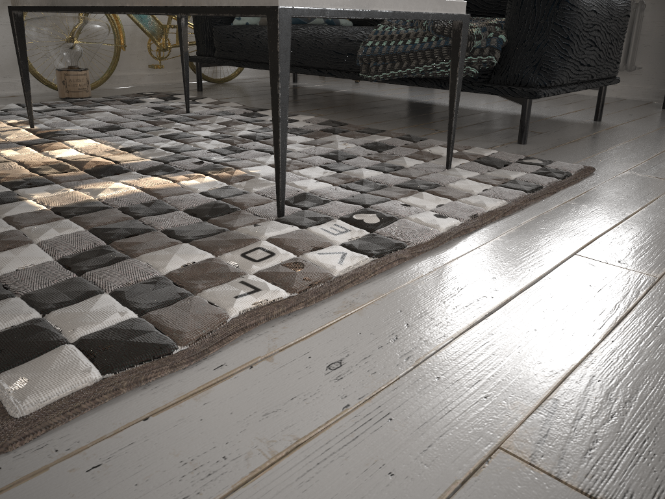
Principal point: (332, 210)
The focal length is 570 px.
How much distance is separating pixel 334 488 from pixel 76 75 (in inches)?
118

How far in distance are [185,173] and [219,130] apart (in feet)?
2.26

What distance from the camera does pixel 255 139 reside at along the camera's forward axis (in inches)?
83.1

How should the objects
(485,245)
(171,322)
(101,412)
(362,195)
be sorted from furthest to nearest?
(362,195)
(485,245)
(171,322)
(101,412)

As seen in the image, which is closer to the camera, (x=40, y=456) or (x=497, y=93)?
(x=40, y=456)

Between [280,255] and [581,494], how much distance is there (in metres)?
0.63

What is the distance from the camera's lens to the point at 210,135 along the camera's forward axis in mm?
2187

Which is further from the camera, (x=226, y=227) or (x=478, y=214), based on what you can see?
(x=478, y=214)

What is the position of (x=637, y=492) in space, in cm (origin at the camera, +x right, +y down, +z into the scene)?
(31, 28, 58)

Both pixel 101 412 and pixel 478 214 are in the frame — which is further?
pixel 478 214

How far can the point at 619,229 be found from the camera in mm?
1320

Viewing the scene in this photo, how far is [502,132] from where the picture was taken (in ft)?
8.10

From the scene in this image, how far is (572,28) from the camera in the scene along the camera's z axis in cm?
211

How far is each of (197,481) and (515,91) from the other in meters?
1.92

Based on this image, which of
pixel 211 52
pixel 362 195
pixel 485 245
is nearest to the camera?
pixel 485 245

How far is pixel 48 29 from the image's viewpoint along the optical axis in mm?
2836

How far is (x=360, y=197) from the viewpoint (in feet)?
4.71

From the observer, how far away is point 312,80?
4.38m

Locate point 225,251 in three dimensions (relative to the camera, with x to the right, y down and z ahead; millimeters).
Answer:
(-201, 78, 1075)

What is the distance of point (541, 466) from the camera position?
0.61 meters

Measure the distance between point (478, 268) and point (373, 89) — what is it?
2.93 meters

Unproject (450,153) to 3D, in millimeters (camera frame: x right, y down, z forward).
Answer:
(360, -172, 1753)

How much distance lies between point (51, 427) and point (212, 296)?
31 cm
